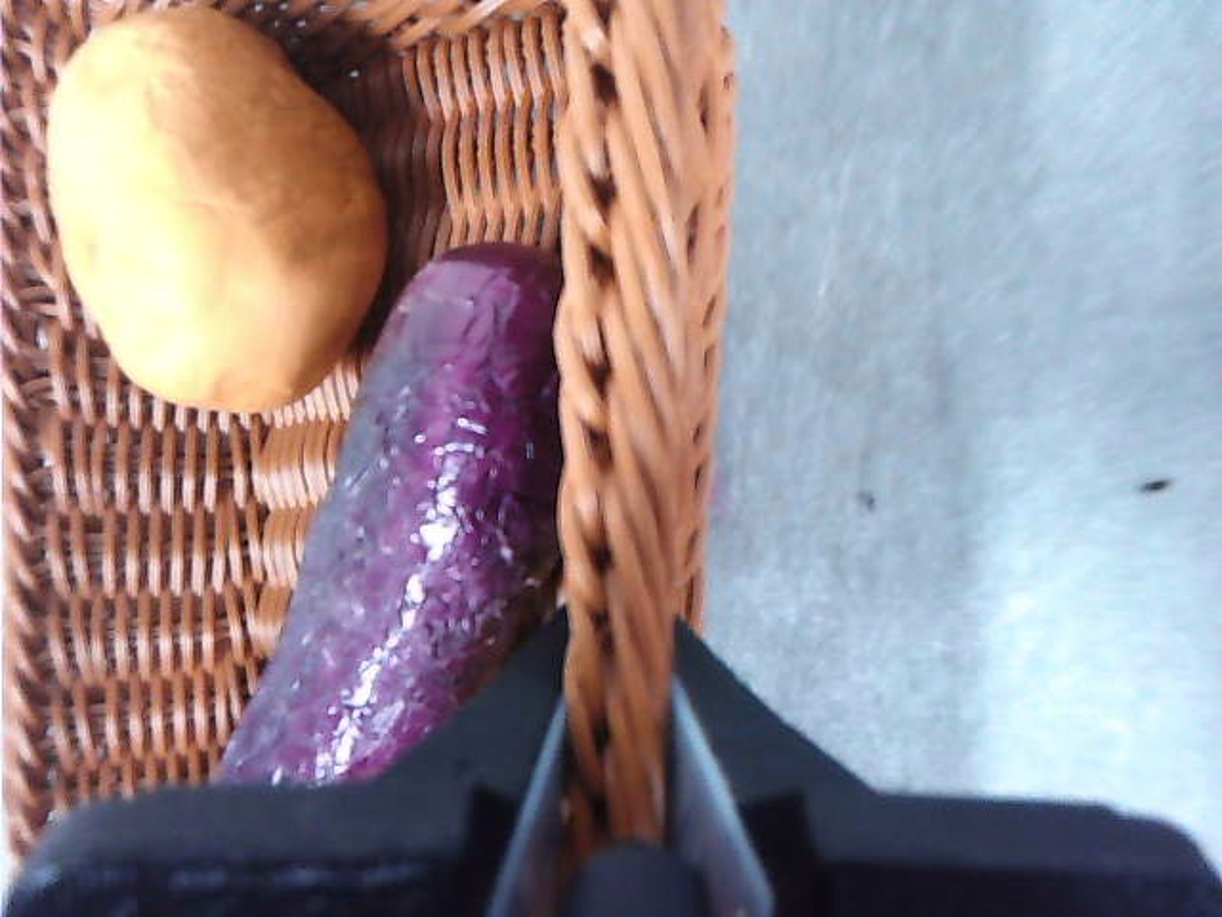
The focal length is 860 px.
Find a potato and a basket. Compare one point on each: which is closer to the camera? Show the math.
Potato: pixel (212, 201), depth ≈ 16.1 cm
Basket: pixel (640, 287), depth ≈ 9.6 cm
Comparison: 9.6 < 16.1
Closer to the camera: basket
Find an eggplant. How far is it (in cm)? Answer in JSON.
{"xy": [411, 575], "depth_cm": 12.4}
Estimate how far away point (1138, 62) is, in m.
0.171
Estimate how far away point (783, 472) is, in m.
0.200
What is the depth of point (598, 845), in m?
0.095
